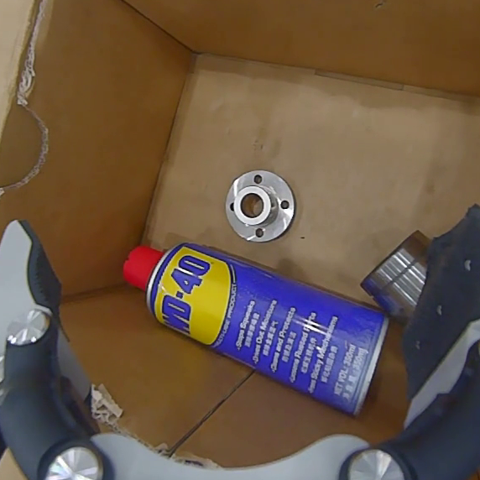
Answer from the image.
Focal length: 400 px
- Suppose the short ribbed metal cylinder @ column 397, row 274 gets bumped leftward in the photo. Does that move it toward the centre?
= yes
- If a robot misplaced the flat round metal flange onto the short ribbed metal cylinder @ column 397, row 274's location, which direction in the image fixes it, right or left?
= left
- Measuring x from the photo's centre, increasing to the left, is the open cardboard box @ column 375, row 44's horizontal error negative or positive?
= negative
